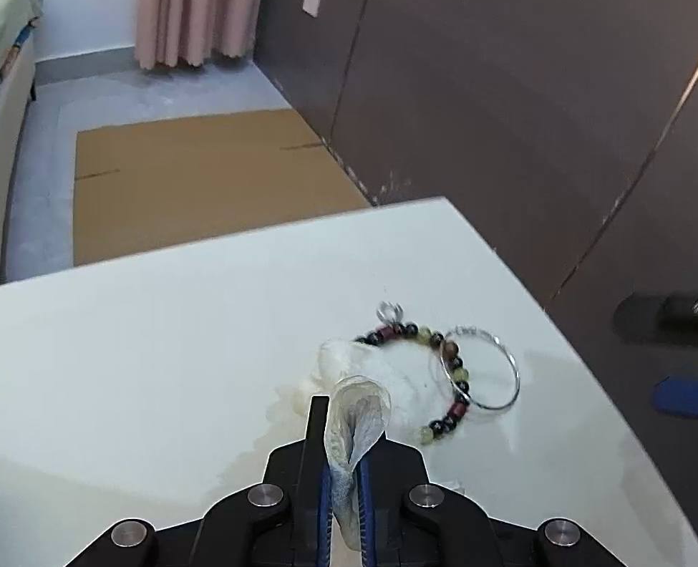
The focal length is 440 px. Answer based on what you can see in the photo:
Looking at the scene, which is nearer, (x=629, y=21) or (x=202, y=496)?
(x=202, y=496)

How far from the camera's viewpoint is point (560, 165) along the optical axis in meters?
0.577

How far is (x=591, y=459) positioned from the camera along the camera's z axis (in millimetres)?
195

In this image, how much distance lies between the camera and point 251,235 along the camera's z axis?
0.252 m

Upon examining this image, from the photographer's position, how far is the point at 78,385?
166mm

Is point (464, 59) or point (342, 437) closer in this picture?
point (342, 437)

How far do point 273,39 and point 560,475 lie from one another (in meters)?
1.511

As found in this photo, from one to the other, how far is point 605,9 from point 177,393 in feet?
2.122

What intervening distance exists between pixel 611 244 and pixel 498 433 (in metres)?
0.460

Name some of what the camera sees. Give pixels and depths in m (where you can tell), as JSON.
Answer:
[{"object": "small clear plastic bag", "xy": [356, 427]}, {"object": "white tabletop", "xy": [88, 370], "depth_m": 0.172}]

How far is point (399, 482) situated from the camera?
0.282 ft

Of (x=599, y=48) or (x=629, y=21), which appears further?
(x=599, y=48)

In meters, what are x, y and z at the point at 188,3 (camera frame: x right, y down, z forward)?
(-0.511, -0.908, 1.145)

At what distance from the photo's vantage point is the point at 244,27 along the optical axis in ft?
4.340

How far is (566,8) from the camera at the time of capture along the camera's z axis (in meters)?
0.486

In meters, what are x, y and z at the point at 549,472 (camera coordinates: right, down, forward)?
(0.099, 0.093, 0.187)

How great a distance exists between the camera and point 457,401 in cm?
20.3

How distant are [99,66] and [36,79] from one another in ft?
0.792
